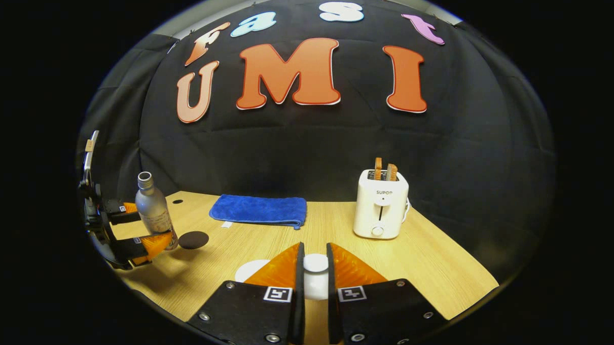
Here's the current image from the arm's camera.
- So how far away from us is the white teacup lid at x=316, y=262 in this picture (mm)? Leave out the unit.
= 114
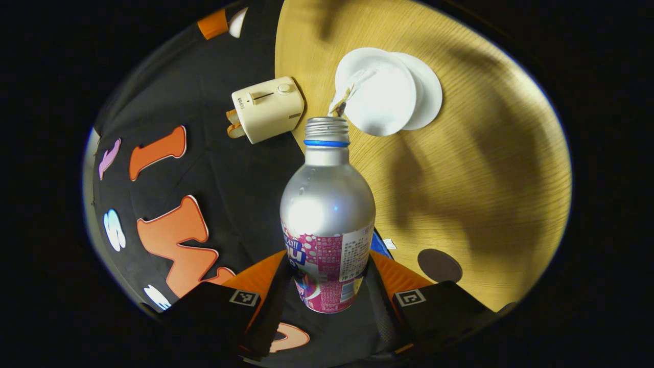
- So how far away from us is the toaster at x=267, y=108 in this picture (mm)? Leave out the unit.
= 309
